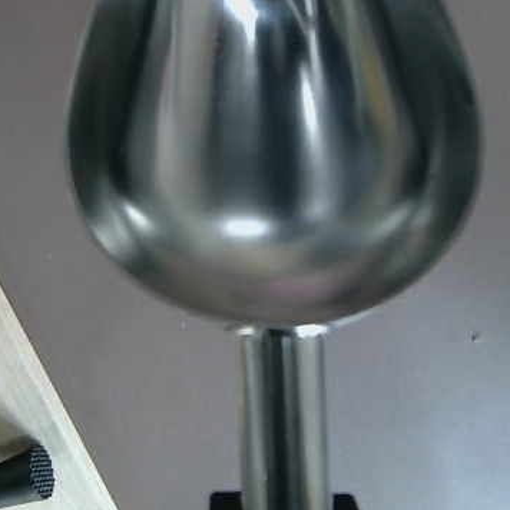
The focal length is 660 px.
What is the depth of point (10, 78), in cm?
35.8
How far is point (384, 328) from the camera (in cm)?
43.2
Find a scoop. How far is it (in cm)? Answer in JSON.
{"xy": [267, 113], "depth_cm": 12.6}
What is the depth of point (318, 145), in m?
0.126
